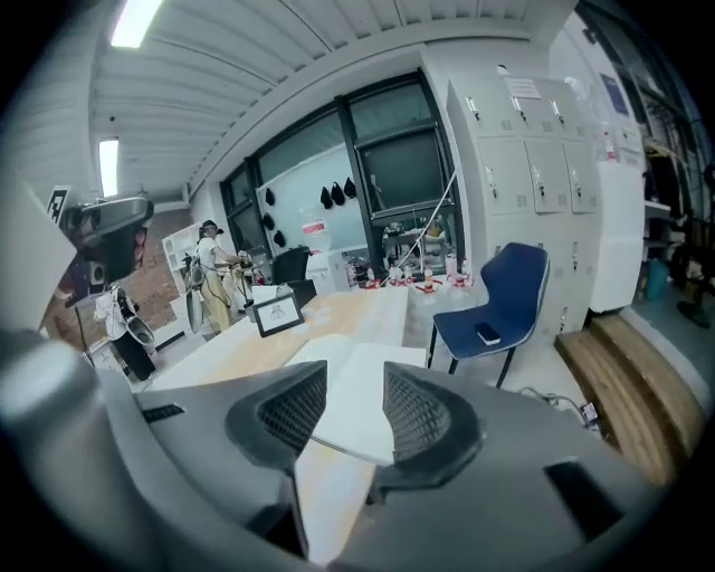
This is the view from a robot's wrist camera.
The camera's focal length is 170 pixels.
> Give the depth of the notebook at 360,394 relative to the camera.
The z-distance from the camera to the notebook at 360,394 is 0.246 metres.
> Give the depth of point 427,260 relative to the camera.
The z-distance from the camera to point 427,260 is 1.994 metres.
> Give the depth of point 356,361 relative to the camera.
The z-distance from the camera to point 356,361 is 0.326 metres.
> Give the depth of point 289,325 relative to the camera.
The z-distance from the camera to point 289,325 is 0.538 metres.
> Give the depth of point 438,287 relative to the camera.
The z-distance from the camera to point 438,287 is 1.191 metres.
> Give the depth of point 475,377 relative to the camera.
The z-distance from the camera to point 475,377 is 0.869 metres.
